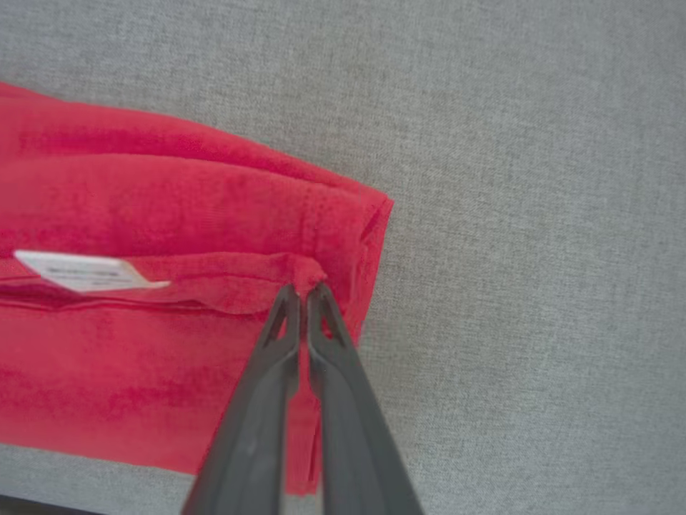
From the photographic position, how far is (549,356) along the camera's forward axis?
150mm

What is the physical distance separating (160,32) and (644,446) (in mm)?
269

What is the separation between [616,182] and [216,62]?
6.68 inches

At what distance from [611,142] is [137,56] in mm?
193

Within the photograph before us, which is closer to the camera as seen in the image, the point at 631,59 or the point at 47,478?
the point at 47,478

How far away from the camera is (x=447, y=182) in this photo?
0.144m

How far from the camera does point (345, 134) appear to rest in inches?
5.42

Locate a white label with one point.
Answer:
[83, 272]

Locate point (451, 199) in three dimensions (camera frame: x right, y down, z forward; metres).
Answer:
(0.042, -0.023, 0.144)

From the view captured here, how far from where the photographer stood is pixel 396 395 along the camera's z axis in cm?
14.1

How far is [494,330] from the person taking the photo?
146 mm

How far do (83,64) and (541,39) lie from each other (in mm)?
180

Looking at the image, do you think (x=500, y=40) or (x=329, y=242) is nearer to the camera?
(x=329, y=242)

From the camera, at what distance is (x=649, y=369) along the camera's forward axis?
0.158 m

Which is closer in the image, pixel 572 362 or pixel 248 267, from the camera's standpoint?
pixel 248 267

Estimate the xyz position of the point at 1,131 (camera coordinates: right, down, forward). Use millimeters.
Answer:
(-118, -44, 112)

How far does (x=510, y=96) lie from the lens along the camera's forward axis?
0.492 ft

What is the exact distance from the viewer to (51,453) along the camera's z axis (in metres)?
0.121
